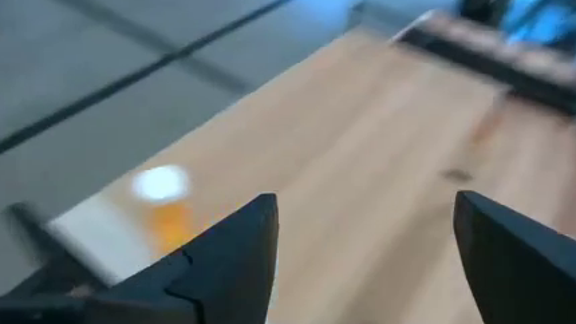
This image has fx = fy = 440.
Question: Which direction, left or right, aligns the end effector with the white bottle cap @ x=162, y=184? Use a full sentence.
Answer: In this image, the white bottle cap @ x=162, y=184 sits on the gripper's left.

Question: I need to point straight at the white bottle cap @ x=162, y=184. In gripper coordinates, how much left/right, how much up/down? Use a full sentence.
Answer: To line the gripper up with the white bottle cap @ x=162, y=184 in its own frame, it should move 113 mm to the left and 66 mm down.

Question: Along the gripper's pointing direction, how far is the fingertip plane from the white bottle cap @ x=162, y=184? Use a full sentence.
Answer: Only counting the approach direction, the white bottle cap @ x=162, y=184 is forward of the fingertip plane by 149 mm.

